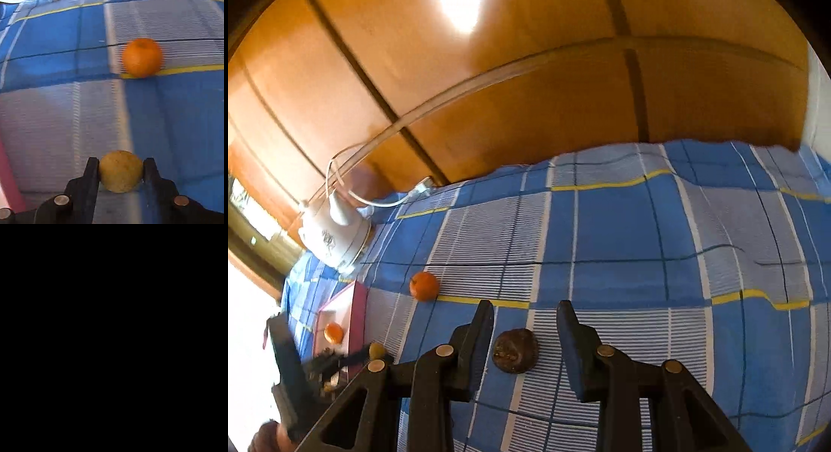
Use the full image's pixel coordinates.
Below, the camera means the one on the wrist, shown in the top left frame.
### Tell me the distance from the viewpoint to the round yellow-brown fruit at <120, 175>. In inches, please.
3.9 inches

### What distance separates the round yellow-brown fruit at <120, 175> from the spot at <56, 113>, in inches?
3.9 inches

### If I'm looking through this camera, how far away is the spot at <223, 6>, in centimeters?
25.0 centimeters

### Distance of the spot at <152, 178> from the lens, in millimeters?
88 millimeters

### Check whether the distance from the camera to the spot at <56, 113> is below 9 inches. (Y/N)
Y

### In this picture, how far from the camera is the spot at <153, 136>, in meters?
0.157 meters

